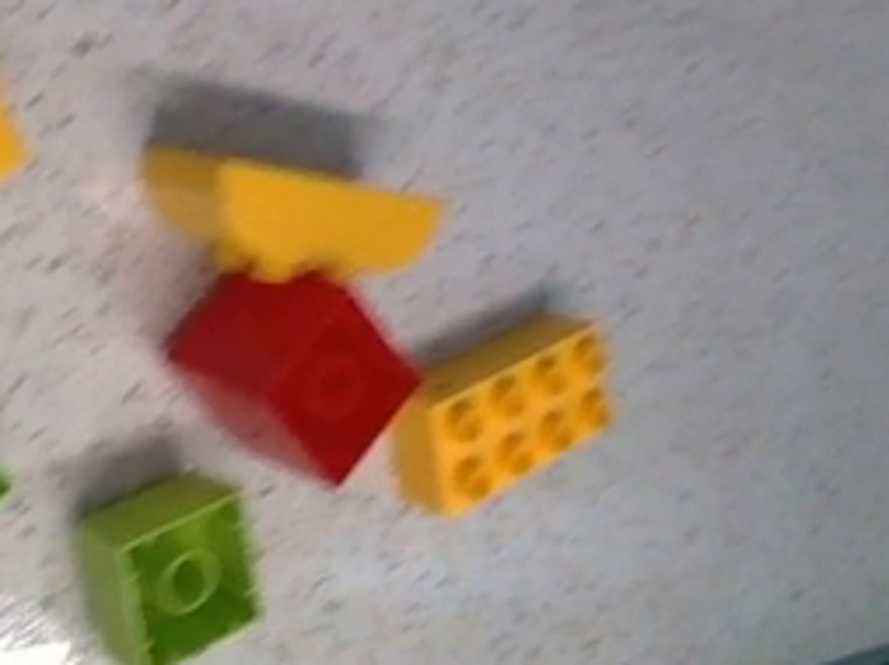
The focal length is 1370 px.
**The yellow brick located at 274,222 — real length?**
Approx. 0.062 m

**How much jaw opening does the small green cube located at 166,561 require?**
Approx. 0.036 m

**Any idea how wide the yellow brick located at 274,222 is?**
Approx. 0.024 m

